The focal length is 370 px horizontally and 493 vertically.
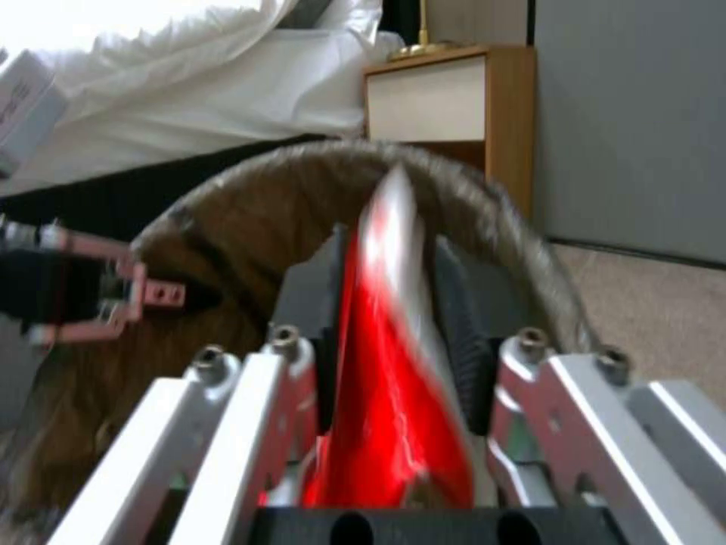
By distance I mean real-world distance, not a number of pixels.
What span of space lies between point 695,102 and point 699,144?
7.3 cm

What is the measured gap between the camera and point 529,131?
1037mm

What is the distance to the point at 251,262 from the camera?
0.815ft

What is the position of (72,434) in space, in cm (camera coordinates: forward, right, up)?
(20.2, -16.2, -6.9)

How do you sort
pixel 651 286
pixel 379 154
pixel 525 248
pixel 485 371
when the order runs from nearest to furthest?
1. pixel 485 371
2. pixel 525 248
3. pixel 379 154
4. pixel 651 286

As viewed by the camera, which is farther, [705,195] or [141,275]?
[705,195]

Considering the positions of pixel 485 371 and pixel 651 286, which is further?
pixel 651 286

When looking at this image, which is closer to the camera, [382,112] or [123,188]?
[123,188]

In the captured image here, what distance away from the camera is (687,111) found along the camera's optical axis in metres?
0.838

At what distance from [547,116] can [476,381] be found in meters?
1.127

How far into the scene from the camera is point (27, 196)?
61.9cm

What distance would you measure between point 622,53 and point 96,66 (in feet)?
3.700

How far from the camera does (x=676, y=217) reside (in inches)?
35.43

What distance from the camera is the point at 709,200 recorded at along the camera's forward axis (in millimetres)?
850

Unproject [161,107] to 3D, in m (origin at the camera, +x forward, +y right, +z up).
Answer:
(0.717, -0.398, 0.240)

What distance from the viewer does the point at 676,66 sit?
32.72 inches

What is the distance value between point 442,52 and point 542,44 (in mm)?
339

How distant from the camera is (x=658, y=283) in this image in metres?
0.830

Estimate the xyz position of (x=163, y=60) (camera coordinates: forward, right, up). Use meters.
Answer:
(0.692, -0.380, 0.298)

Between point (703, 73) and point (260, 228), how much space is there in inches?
40.82

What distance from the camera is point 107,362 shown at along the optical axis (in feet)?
0.712

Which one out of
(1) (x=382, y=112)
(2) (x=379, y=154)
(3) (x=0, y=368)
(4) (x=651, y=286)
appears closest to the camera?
(2) (x=379, y=154)

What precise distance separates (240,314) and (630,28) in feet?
3.430
